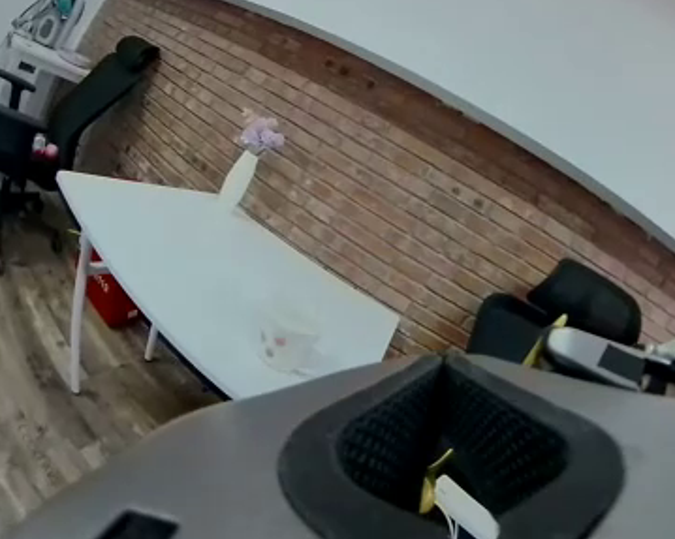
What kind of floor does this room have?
Wood-look planks
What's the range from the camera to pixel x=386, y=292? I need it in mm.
977
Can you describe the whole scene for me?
A white table holding a pale vase of purple flowers and a whitish cup-like item stands by a brick wall, with black chairs on either side of the view. Something red sits on the wood-look floor beneath the table. A grey surface with a dark, textured opening fills the bottom of the frame, and the whole view is tilted.
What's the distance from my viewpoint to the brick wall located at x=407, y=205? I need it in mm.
908
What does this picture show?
It shows a tilted view of a room with a white table against a brick wall, black chairs nearby, and part of a gripper in the foreground.
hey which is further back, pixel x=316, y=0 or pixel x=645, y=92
pixel x=316, y=0
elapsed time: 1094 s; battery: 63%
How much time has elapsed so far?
1094 s
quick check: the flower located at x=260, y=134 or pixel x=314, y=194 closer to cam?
flower located at x=260, y=134
